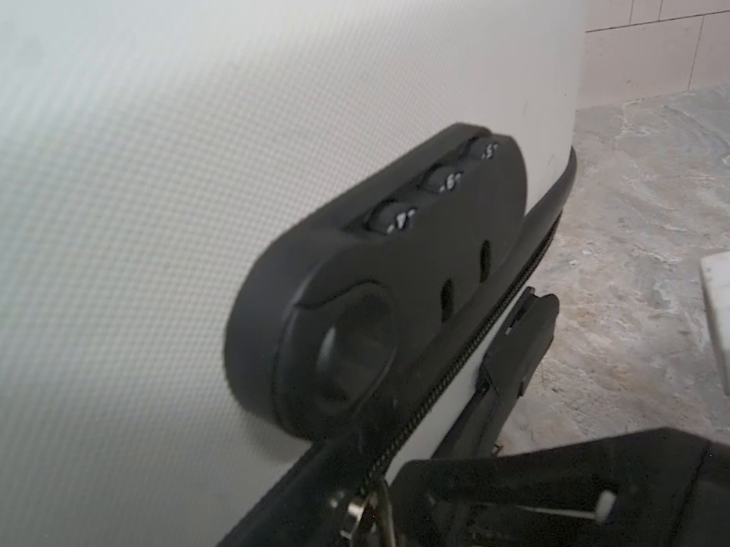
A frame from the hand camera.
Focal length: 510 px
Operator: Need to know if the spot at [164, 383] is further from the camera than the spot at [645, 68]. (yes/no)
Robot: No.
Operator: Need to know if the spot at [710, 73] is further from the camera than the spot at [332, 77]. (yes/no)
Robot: Yes.
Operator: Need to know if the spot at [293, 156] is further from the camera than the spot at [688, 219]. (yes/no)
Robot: No.
